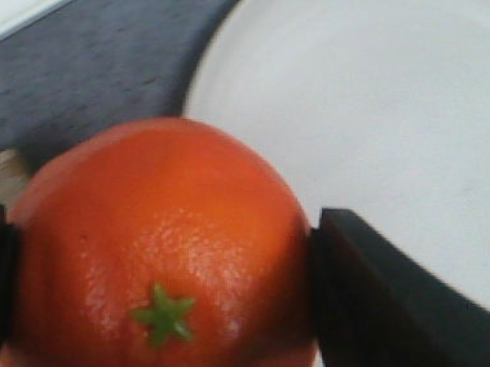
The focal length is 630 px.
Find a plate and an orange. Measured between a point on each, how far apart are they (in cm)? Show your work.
Plate: pixel (396, 66), depth ≈ 25.7 cm
Orange: pixel (163, 321), depth ≈ 9.6 cm
Gap across the image ≈ 10.6 cm
Depth gap = 25.7 - 9.6 = 16.1 cm
Total distance = sqrt(gap across the image^2 + depth gap^2) = sqrt(10.6^2 + 16.1^2) = 19.3 cm
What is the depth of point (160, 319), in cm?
9.6
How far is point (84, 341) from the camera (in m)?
0.098
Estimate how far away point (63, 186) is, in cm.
11.4
